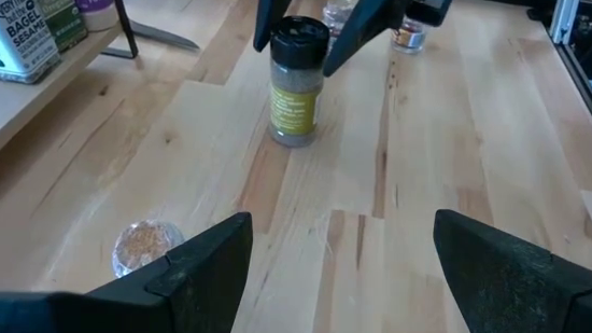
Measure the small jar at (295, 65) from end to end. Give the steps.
Actual size ≈ 11.0 cm
Edges: (286, 146), (302, 16)
Size in pixels = sqrt((302 - 286)^2 + (146 - 16)^2) = 131 px
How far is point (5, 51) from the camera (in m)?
0.255
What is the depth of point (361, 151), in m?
0.325
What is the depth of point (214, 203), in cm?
27.6
